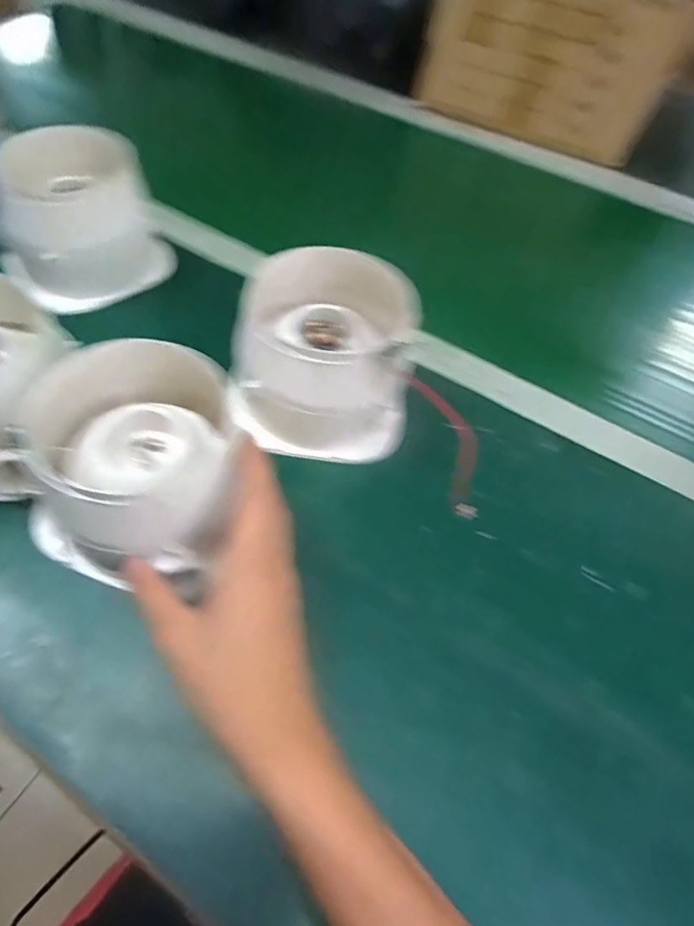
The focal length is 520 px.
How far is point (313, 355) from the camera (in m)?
0.340
